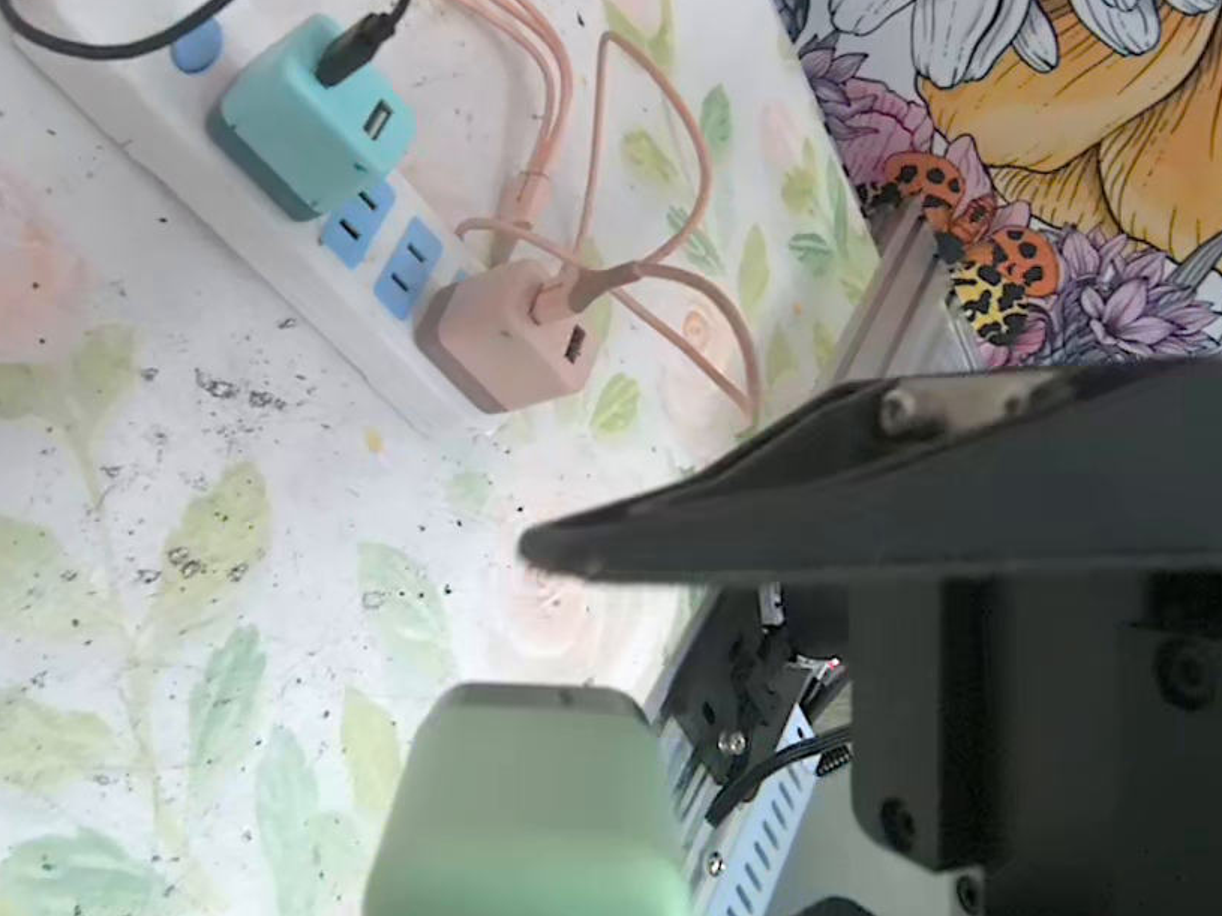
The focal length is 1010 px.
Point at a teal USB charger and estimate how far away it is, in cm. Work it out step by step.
Position in the image: (315, 140)
Edge pixels: (252, 179), (374, 68)
Size in pixels = √((374 − 252)² + (179 − 68)²) = 165 px
Real size ≈ 4.8 cm
Distance = focal length × real size / size in pixels = 1010 × 4.8 / 165 = 29.4 cm
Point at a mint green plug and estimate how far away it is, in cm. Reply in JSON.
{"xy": [525, 907], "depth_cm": 7.5}
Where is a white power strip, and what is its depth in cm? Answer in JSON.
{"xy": [356, 264], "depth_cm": 32.4}
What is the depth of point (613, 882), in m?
0.07
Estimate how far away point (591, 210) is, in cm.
43.5
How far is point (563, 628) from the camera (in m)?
0.41
